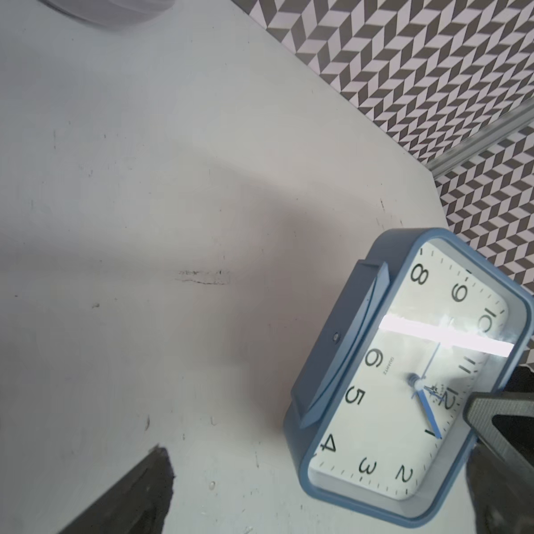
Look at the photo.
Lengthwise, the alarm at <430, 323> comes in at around 15.4 cm.
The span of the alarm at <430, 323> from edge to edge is 10.4 cm.
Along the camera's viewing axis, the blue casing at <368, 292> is 15.7 cm out.
